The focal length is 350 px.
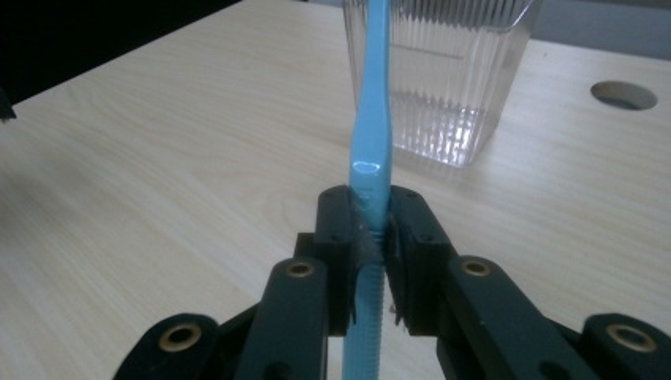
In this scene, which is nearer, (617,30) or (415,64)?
(415,64)

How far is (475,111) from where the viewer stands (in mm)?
223

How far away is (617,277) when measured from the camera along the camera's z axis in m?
0.191

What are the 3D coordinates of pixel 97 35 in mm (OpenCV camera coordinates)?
(-619, -402, 889)

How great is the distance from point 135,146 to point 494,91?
30.0cm

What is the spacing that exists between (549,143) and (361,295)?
247 millimetres

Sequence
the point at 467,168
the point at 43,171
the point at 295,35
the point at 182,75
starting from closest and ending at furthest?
the point at 467,168, the point at 43,171, the point at 182,75, the point at 295,35

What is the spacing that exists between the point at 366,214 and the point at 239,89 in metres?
0.311

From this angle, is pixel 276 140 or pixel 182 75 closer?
pixel 276 140

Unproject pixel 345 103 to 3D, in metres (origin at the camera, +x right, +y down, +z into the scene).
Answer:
(0.010, -0.082, 0.329)

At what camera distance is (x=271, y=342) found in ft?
0.168

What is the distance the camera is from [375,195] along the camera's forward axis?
94 mm

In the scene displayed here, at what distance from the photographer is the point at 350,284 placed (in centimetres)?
7.7

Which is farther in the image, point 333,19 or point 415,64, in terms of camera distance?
point 333,19

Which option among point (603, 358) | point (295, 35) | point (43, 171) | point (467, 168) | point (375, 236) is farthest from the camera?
point (295, 35)

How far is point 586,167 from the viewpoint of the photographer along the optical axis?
249mm

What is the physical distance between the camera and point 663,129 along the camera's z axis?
0.884ft

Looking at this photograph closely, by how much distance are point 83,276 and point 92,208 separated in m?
0.063

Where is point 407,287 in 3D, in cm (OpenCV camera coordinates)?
(1.6, 2.2, 7.6)

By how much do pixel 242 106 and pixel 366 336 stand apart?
29.0cm

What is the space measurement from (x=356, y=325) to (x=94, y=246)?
0.225 meters

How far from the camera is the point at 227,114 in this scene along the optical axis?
0.334 m

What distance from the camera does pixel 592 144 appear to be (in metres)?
0.264
